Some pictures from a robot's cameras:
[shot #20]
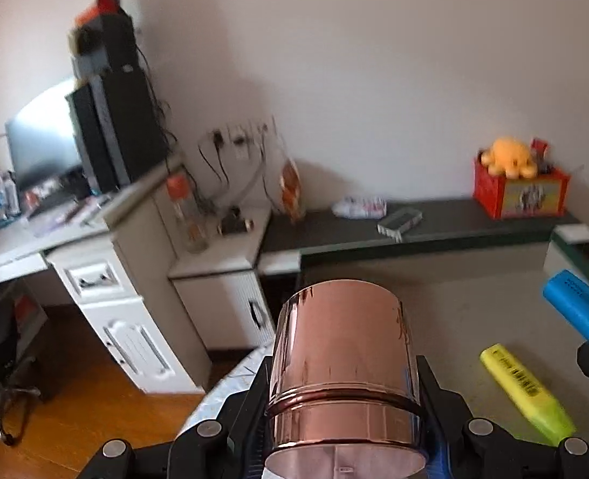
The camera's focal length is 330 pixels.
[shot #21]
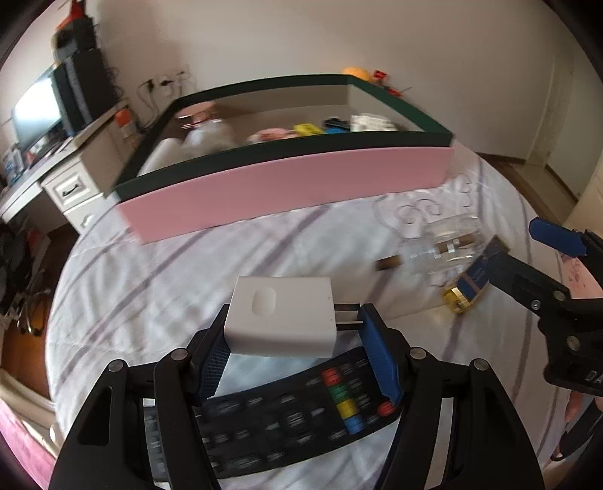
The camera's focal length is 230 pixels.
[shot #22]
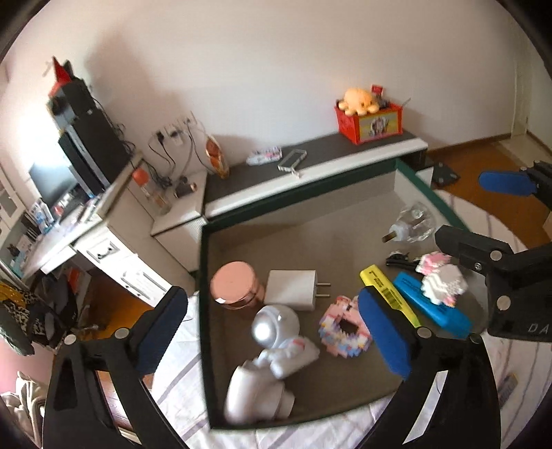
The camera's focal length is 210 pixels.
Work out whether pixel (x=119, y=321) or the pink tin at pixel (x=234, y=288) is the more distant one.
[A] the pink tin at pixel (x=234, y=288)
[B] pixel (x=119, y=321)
B
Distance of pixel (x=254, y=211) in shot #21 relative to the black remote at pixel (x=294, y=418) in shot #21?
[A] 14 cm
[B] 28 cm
A
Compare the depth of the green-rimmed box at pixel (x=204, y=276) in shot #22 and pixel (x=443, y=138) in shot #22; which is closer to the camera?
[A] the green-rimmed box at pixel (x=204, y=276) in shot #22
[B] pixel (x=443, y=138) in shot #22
A
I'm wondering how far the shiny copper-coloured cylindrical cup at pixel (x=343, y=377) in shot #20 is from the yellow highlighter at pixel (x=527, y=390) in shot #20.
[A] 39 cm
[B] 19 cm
B
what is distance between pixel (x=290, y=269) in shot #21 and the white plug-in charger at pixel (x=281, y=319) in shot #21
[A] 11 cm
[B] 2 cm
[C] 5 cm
C
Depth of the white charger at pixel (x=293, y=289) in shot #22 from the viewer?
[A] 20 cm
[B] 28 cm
A
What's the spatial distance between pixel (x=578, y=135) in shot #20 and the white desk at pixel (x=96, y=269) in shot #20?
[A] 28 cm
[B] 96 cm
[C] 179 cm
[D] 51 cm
C
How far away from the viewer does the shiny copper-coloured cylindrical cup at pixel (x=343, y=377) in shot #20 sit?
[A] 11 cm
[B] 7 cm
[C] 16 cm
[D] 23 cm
B
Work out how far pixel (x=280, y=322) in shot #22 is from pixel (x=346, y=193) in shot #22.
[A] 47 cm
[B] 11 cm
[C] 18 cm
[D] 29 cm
C
